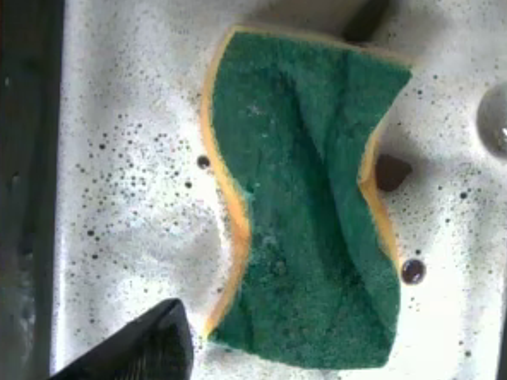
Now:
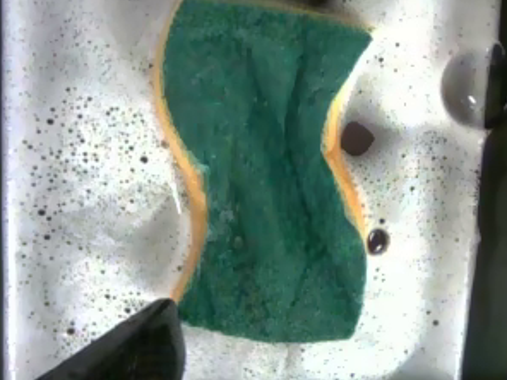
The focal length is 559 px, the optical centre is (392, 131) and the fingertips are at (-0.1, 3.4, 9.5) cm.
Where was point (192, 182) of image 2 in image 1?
[236, 208]
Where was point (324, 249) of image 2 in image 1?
[359, 277]
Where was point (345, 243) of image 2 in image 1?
[378, 273]
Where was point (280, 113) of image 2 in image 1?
[320, 145]
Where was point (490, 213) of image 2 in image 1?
out of view
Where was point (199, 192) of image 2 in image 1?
[242, 218]
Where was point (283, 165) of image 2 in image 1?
[322, 194]
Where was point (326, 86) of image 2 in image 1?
[365, 120]
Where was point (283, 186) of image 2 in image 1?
[322, 215]
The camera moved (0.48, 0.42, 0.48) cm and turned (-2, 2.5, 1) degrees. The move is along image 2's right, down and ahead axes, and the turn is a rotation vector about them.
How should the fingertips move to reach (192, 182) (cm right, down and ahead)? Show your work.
In image 1: (236, 208)
Lens distortion: small
Without the rotation = (236, 208) rotated by (2, -2.5, -1) degrees = (211, 192)
Shift in x = 211 - 192 = 19 px
Pixels from centre = 211 - 392 = -181 px
Depth = (focal length * move right - pixels from centre * move ahead) / shift = (559 * 0.48 - (-181) * 0.48) / 19 = (268.32 - (-86.88)) / 19 = 355.2 / 19 = 18.7 cm
Right of the camera = (x - centre x) * depth / focal length = (192 - 392) * 18.7 / 559 = -6.7 cm
Down from the camera = (y - centre y) * depth / focal length = (182 - 131) * 18.7 / 559 = 1.7 cm
From the fingertips = (right, down, depth) - fingertips = (-6.7, 1.7, 18.7) - (-0.1, 3.4, 9.5) = (-6.6, -1.7, 9.2) cm
Between the fingers? no
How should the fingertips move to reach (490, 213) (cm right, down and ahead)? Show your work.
In image 1: out of view, so can't triangulate
Estimated depth ≈ 22.6 cm
Right of the camera = (x - centre x) * depth / focal length = (490 - 392) * 22.6 / 559 = 4.0 cm
Down from the camera = (y - centre y) * depth / focal length = (213 - 131) * 22.6 / 559 = 3.3 cm
From the fingertips = (right, down, depth) - fingertips = (4.0, 3.3, 22.6) - (-0.1, 3.4, 9.5) = (4.1, -0.1, 13.1) cm
Between the fingers? no
